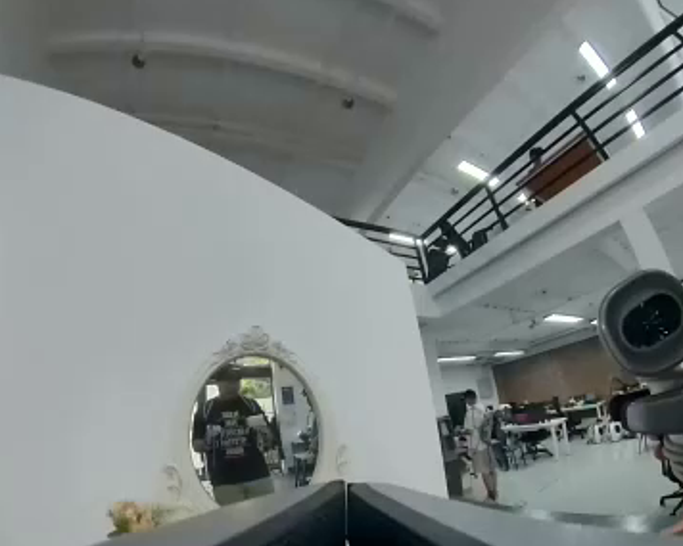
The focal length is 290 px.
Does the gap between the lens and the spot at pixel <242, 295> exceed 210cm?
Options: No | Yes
No

